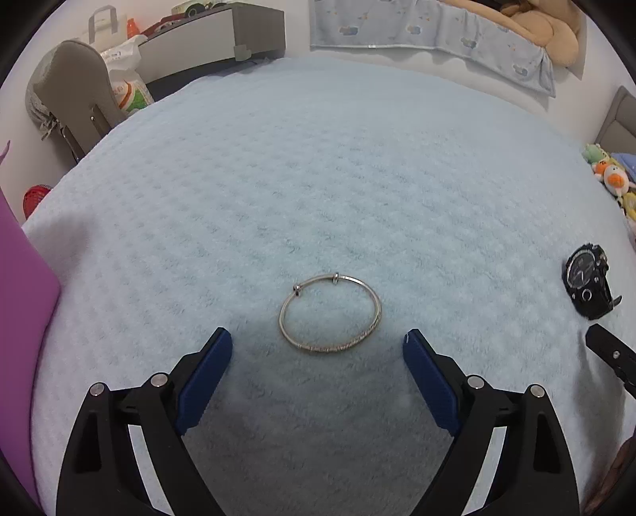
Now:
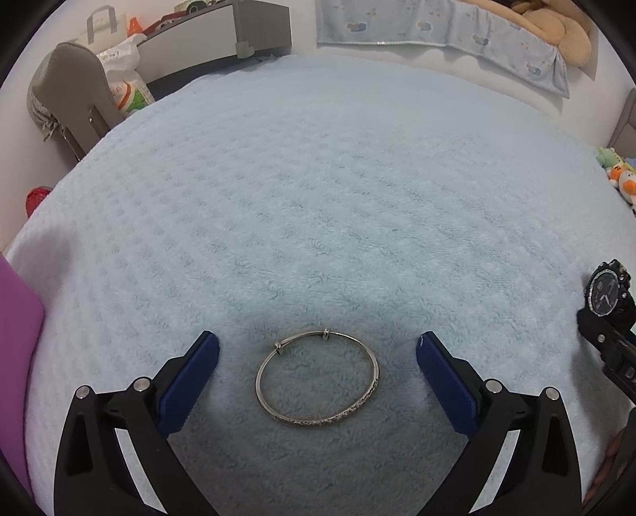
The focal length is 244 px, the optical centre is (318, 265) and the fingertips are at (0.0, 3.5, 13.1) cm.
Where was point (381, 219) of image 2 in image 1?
[375, 197]
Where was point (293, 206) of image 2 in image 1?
[302, 188]
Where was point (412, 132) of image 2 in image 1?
[401, 128]
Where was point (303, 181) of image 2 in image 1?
[308, 169]
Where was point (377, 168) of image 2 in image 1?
[371, 157]
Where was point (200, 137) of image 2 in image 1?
[209, 133]
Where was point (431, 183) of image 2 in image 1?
[417, 169]
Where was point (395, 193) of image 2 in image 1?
[386, 177]
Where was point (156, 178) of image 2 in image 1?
[174, 166]
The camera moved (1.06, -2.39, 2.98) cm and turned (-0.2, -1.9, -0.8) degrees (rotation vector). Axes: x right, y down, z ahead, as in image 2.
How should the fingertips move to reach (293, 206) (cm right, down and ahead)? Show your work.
Match in image 1: (302, 188)
Lens distortion: too large to triangulate
Depth by eye ≈ 15.7 cm
Right of the camera = (x − centre x) × depth / focal length = (293 − 318) × 15.7 / 244 = -1.6 cm
Down from the camera = (y − centre y) × depth / focal length = (206 − 265) × 15.7 / 244 = -3.8 cm
Offset = (right, down, depth) − fingertips = (-1.6, -3.8, 15.7) − (0.0, 3.5, 13.1) = (-1.6, -7.3, 2.6) cm
Is that point where the fingertips would close? no
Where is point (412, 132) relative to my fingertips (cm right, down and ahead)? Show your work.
Match in image 1: (401, 128)
Lens distortion: too large to triangulate
Depth by eye ≈ 23.1 cm
Right of the camera ≈ 10.6 cm
Down from the camera ≈ -14.9 cm
Offset = (right, down, depth) − fingertips = (10.6, -14.9, 23.1) − (0.0, 3.5, 13.1) = (10.6, -18.4, 10.0) cm
Is that point where the fingertips would close? no
